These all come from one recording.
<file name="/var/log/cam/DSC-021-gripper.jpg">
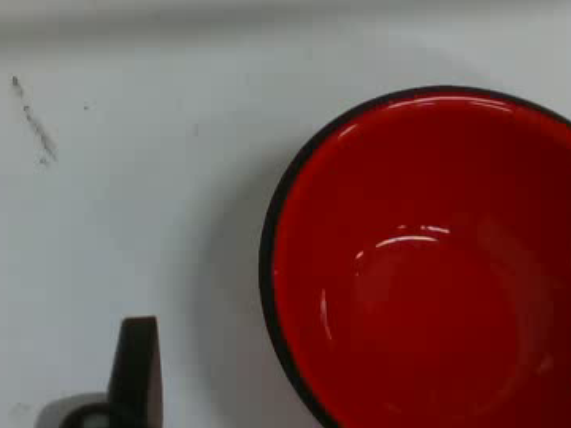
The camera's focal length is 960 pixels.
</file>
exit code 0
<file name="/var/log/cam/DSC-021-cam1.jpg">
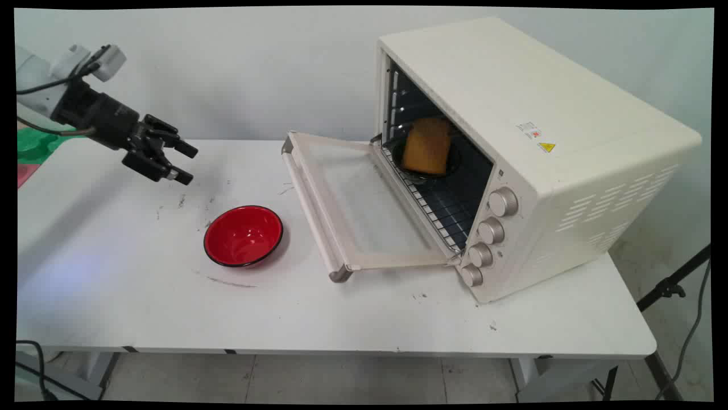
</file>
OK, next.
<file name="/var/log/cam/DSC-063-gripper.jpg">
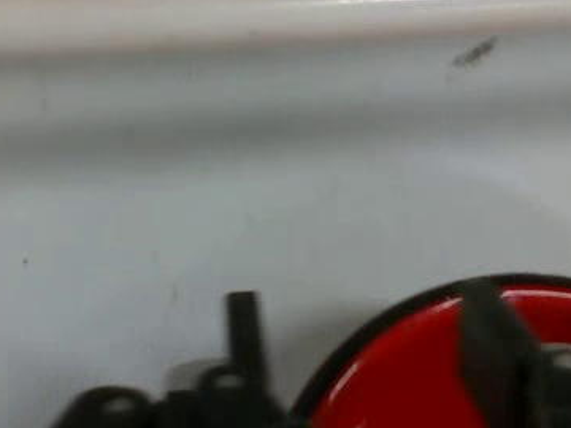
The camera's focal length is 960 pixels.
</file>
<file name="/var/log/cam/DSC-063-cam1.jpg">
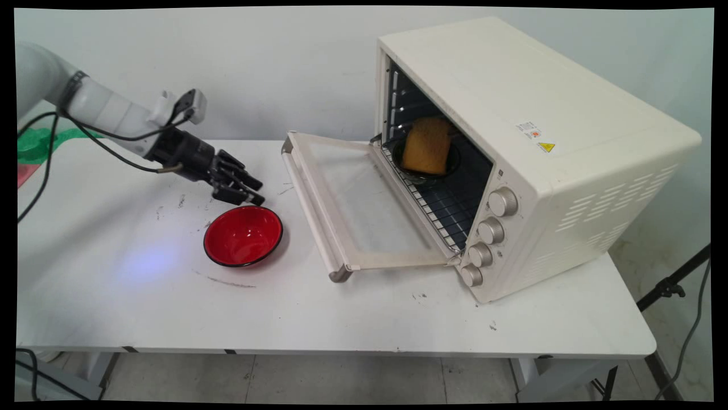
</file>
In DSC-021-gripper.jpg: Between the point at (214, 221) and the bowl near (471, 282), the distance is 102mm.
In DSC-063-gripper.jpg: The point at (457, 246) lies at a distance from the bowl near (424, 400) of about 71mm.
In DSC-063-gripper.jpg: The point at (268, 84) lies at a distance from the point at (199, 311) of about 81mm.
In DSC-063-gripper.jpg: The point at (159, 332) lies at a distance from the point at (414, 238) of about 86mm.
